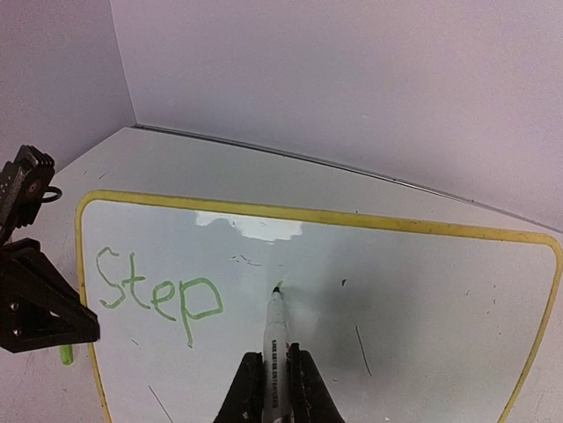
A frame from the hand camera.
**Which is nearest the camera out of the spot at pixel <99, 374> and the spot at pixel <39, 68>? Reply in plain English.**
Going with the spot at pixel <99, 374>.

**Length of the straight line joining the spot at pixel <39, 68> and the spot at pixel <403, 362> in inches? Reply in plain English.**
About 30.2 inches apart.

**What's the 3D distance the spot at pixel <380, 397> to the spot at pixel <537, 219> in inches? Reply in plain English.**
Approximately 20.2 inches.

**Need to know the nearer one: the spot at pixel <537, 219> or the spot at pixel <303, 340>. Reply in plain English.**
The spot at pixel <303, 340> is nearer.

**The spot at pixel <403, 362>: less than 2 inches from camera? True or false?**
False.

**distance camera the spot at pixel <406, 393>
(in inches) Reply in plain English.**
5.6 inches or so.

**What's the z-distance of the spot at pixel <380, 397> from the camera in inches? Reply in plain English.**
The depth is 5.8 inches.

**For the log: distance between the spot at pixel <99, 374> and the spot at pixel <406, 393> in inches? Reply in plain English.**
approx 8.3 inches

